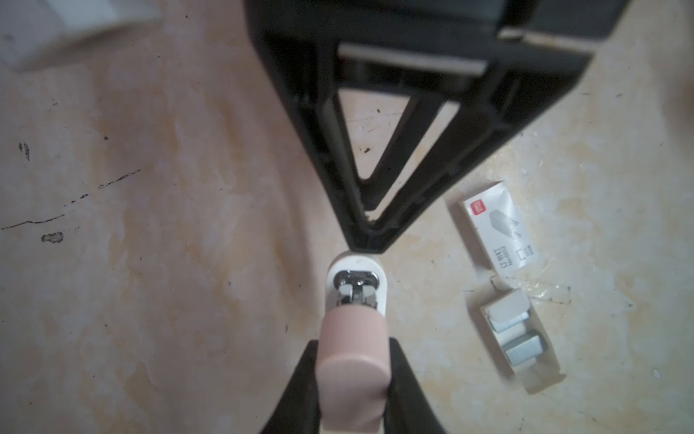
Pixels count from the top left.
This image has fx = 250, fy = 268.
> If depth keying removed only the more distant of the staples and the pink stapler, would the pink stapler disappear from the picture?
no
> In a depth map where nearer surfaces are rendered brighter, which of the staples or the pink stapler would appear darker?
the staples
